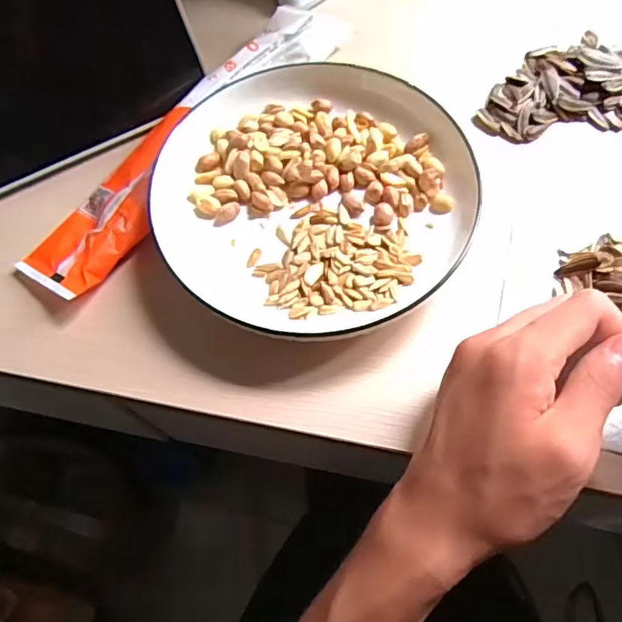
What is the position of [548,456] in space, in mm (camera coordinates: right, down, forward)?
(89, 55, 196)

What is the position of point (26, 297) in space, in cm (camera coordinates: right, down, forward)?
(-16.8, -0.8, 30.9)

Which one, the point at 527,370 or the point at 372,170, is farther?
the point at 372,170

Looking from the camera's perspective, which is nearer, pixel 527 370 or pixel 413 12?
pixel 527 370

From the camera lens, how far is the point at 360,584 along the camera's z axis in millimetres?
225

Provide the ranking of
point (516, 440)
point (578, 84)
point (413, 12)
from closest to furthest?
1. point (516, 440)
2. point (578, 84)
3. point (413, 12)

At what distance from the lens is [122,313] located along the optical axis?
0.992ft

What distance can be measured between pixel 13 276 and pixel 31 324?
3.4 centimetres

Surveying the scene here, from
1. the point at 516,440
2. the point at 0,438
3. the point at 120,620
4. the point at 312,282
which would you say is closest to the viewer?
the point at 516,440

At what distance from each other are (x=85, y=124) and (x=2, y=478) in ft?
1.74

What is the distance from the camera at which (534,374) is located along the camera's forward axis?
20.6 cm

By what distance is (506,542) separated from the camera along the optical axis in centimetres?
20.6

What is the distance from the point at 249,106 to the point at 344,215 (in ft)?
0.33

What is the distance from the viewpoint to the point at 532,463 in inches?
7.75

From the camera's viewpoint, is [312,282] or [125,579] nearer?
[312,282]

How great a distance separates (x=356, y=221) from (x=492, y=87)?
15.0 cm

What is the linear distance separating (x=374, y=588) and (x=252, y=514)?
2.584ft

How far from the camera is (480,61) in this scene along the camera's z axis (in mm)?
380

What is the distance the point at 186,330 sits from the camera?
0.981 ft

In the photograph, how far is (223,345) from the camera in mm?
297

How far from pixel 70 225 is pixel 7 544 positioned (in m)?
0.65

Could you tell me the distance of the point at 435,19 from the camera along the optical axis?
16.18 inches

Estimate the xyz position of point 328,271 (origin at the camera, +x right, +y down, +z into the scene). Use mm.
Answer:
(10, -22, 291)
